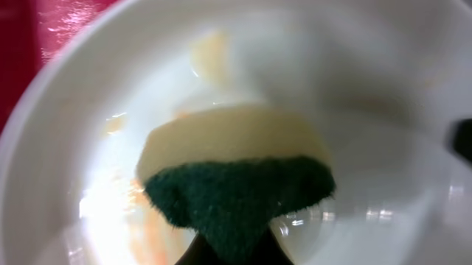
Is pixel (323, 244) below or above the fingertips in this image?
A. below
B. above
A
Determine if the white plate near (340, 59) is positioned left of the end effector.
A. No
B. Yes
A
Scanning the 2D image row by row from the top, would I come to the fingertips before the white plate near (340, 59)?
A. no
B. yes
A
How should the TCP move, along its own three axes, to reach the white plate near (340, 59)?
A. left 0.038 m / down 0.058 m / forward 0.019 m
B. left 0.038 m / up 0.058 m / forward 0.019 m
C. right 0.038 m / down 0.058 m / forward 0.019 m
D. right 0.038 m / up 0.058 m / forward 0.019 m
D
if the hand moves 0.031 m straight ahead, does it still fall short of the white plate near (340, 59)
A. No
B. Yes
A
